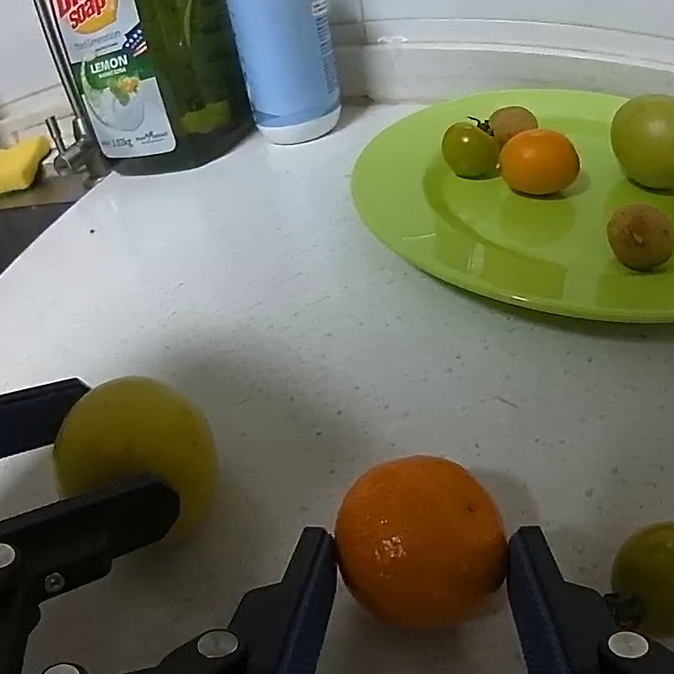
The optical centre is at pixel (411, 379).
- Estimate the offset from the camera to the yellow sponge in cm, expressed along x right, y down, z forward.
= (-40.5, -22.7, 39.6)
